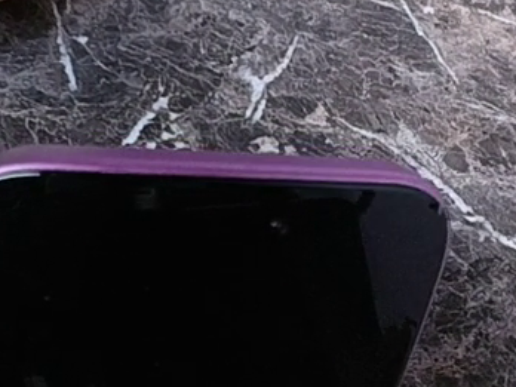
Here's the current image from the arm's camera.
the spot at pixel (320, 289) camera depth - 0.074 m
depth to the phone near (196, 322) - 0.072 m
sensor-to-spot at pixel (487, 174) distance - 0.277 m
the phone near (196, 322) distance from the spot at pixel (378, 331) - 0.030 m
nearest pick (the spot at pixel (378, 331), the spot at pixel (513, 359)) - the spot at pixel (378, 331)
